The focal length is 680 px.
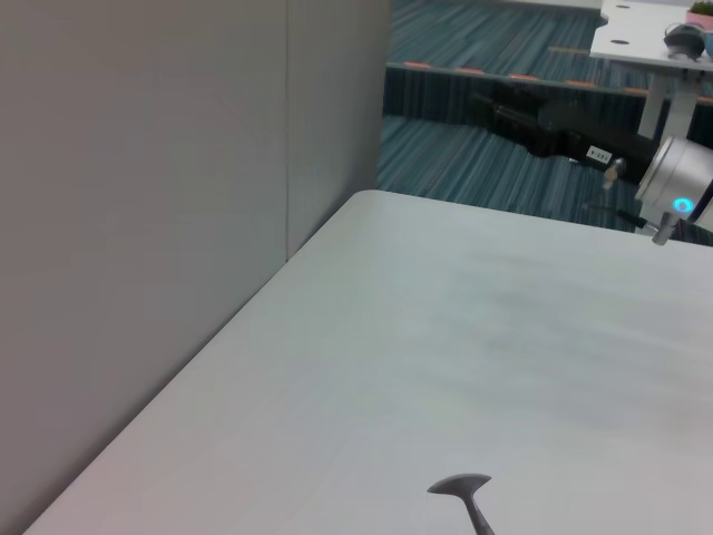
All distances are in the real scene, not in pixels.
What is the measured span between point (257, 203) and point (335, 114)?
0.197 metres

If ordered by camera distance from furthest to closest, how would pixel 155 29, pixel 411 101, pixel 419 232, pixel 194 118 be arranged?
pixel 411 101, pixel 419 232, pixel 194 118, pixel 155 29

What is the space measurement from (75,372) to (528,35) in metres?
3.279

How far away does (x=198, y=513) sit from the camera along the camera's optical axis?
1.418 ft

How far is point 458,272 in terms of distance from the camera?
2.332 ft

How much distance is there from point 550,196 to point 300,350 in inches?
74.44

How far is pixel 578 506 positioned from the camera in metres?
0.440

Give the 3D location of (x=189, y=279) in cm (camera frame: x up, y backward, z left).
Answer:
(-0.7, -55.0, 12.9)

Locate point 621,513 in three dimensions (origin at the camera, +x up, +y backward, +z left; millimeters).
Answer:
(-155, -436, -173)

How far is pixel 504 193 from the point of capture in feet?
7.607

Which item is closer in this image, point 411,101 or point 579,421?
point 579,421

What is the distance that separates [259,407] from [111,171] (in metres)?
0.207

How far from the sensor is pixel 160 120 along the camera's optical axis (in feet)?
1.527

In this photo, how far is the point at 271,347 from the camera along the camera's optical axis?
0.588m

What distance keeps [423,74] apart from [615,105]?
2.523 feet

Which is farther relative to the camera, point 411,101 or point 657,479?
point 411,101

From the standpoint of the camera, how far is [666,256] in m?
0.751

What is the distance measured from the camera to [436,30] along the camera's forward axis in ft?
11.045

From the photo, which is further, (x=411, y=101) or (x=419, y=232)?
(x=411, y=101)

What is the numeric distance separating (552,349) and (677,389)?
101 mm

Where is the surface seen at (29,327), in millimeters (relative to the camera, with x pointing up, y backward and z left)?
(-32, -392, 183)

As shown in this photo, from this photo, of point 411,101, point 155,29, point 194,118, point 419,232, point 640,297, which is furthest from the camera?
point 411,101

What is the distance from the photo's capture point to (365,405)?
522 millimetres
